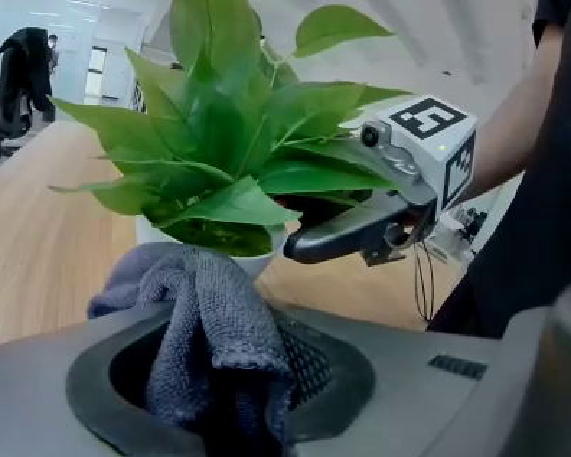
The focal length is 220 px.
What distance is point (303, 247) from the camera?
0.496 feet

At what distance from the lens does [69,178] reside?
0.755ft

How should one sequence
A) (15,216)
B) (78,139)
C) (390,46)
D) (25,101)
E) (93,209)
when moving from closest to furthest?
(15,216)
(93,209)
(78,139)
(25,101)
(390,46)

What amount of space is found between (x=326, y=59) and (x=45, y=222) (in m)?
7.113

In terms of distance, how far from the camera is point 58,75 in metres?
1.983

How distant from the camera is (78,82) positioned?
239.9 centimetres

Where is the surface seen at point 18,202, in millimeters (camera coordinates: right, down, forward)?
(-324, -18, 138)

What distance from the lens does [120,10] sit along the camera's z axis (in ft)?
7.411

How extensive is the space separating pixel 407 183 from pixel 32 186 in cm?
45.2

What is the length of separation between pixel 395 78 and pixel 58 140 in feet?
22.506

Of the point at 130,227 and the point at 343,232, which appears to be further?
the point at 130,227

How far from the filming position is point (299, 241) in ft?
0.495

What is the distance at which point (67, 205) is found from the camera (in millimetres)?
188

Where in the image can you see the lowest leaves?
(231, 152)

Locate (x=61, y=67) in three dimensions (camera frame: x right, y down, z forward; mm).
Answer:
(-4051, -3073, 1948)

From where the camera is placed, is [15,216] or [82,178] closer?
[15,216]

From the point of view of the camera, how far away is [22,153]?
0.630 feet

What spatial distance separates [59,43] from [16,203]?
5299 mm

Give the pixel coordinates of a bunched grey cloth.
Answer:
(199,310)
